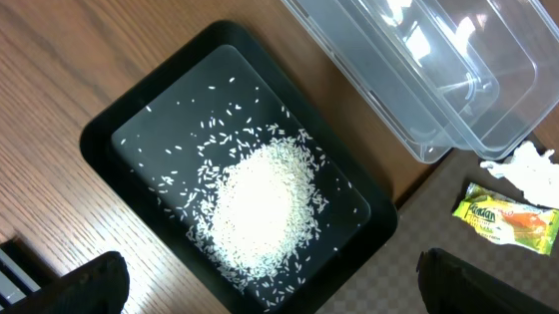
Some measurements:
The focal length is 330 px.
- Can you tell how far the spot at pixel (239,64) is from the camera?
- 34 cm
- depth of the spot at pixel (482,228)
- 38 cm
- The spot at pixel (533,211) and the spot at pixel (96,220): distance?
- 49 cm
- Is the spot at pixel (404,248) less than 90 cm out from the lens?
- yes
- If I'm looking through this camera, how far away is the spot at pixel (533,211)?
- 39 cm
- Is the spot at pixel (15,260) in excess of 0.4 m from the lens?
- no
